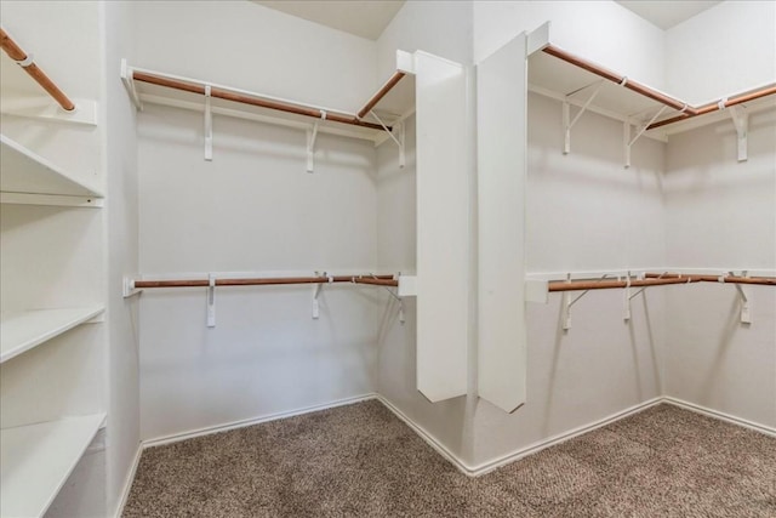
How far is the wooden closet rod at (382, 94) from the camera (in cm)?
182.9
